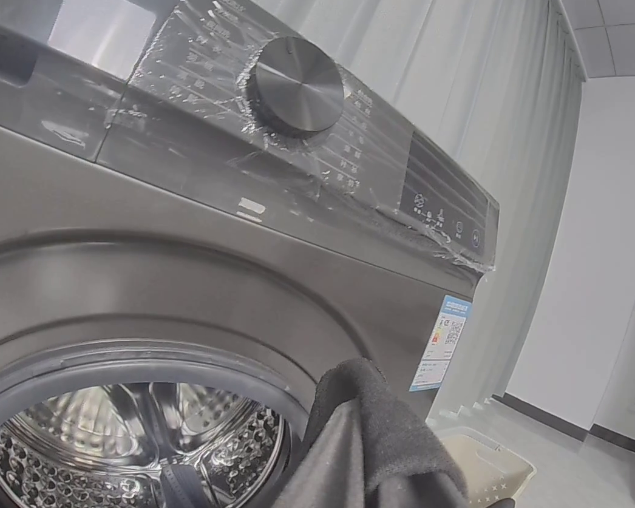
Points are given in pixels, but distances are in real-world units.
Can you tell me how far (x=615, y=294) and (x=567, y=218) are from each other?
0.69 metres

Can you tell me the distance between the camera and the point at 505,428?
1.60 metres

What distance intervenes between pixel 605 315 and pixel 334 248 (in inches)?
96.30

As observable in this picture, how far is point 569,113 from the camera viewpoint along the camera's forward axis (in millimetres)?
1820

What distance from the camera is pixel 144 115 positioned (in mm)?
139

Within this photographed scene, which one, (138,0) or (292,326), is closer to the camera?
(138,0)

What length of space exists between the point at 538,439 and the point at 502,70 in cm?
214.8

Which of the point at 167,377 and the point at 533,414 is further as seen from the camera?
the point at 533,414

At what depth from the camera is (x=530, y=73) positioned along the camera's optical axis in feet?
4.47

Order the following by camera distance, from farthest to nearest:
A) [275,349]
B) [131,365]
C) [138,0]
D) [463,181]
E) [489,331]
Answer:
[489,331]
[463,181]
[275,349]
[131,365]
[138,0]

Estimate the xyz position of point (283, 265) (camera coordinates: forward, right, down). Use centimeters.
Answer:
(20.5, -2.2, 0.8)

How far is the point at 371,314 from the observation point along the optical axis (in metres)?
0.26

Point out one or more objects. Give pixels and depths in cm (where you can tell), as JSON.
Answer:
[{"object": "cloth", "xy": [376, 414]}, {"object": "steel drum", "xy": [131, 465], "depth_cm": 46.4}]

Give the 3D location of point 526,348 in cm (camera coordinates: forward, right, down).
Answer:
(198.3, 153.8, 73.8)

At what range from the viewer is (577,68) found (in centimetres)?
189.3

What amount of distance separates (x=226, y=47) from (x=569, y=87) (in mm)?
2860

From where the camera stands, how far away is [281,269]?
0.21m

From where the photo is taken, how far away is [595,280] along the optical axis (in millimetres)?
1703
